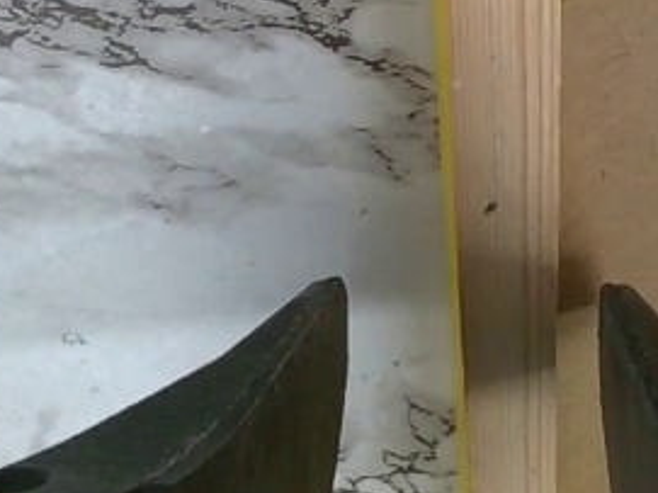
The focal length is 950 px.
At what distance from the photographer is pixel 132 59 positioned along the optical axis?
0.475 ft

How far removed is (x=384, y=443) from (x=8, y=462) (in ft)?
0.22

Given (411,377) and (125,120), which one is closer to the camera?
(125,120)

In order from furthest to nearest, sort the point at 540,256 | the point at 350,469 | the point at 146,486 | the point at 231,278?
the point at 350,469, the point at 231,278, the point at 540,256, the point at 146,486

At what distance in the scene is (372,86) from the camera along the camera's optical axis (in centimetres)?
14.6

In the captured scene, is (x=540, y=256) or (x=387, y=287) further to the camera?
(x=387, y=287)

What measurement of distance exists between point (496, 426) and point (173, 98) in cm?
7.3

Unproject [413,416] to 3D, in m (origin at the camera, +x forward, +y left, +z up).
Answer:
(0.178, -0.016, -0.031)

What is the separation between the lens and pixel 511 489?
16.5 centimetres

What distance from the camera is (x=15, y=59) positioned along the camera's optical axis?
5.72 inches

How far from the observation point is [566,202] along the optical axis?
0.15 meters

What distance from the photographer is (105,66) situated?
0.477 feet

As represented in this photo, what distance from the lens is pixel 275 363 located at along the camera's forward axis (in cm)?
11.2

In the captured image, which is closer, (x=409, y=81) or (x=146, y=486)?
(x=146, y=486)

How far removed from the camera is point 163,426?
9.5 centimetres

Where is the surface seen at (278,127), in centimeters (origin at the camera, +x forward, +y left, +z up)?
(15.0, 0.7, 1.8)

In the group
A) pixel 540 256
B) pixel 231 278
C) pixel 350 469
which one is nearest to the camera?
pixel 540 256

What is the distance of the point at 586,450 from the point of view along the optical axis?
0.17 meters

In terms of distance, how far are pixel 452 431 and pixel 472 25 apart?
8.6 cm

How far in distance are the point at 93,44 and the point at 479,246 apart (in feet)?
0.21

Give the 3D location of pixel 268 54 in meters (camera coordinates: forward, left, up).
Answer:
(0.144, 0.009, 0.028)

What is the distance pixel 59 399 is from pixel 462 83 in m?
0.09

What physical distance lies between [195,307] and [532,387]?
58 millimetres
